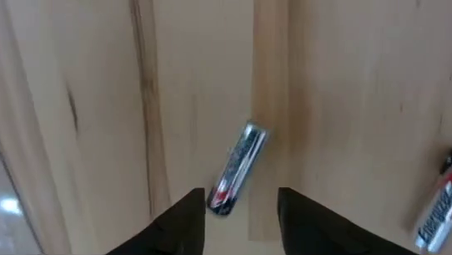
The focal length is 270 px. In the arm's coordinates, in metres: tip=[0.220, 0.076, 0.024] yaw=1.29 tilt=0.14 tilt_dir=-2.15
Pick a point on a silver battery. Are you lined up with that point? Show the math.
Silver battery: at (236, 168)
Going straight down, the gripper lands at: (242, 176)
Error right in the image ≈ -0.003 m
Error up in the image ≈ 0.004 m
Image right, in the arm's axes = (cos(yaw), sin(yaw)) = (cos(1.29), sin(1.29)) = (0.277, 0.961)
Image up, in the arm's axes = (-sin(yaw), cos(yaw)) = (-0.961, 0.277)
Move = error right × image right + error up × image up = -0.003 × (0.277, 0.961) + 0.004 × (-0.961, 0.277) = (-0.005, -0.002) m
New position = tip + move = (0.220, 0.076) + (-0.005, -0.002) = (0.215, 0.074) m
Length of the move = √((-0.005)² + (-0.002)²) = 0.005 m
Lined up (within 0.02 m)? 0.005 < 0.02, so yes
